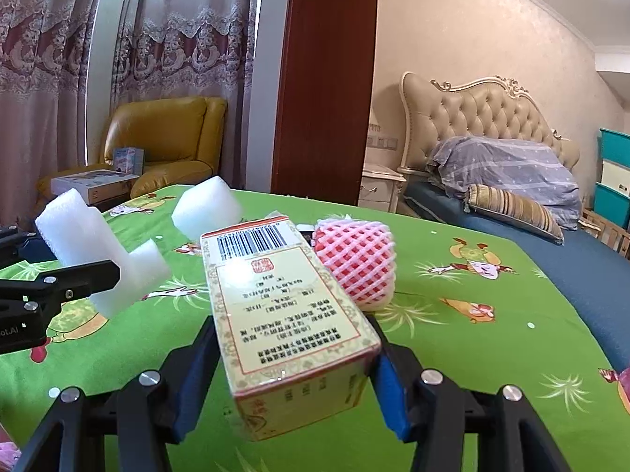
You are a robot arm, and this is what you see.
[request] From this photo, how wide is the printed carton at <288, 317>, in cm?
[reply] 5.0
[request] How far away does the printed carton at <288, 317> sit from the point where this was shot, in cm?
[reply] 10.0
